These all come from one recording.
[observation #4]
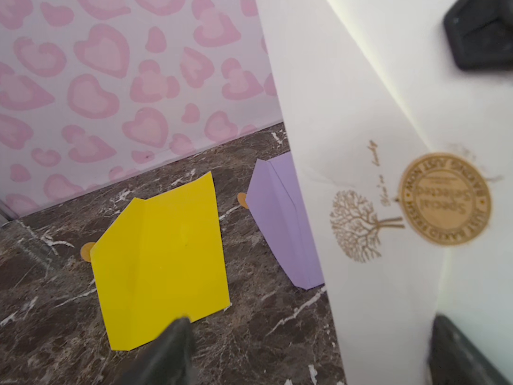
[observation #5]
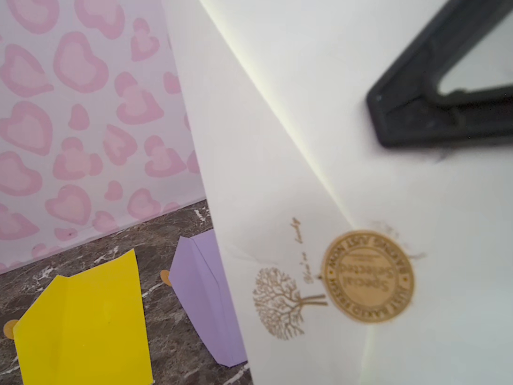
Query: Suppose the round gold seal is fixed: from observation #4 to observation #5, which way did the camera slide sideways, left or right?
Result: Right
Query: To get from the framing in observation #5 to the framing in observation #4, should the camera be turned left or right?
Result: Left
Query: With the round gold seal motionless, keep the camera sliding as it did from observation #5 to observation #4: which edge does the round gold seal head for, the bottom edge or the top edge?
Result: The top edge
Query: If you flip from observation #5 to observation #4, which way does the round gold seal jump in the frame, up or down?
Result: Up
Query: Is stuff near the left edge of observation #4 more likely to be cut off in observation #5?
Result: Yes
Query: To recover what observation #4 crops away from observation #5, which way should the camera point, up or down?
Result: Up
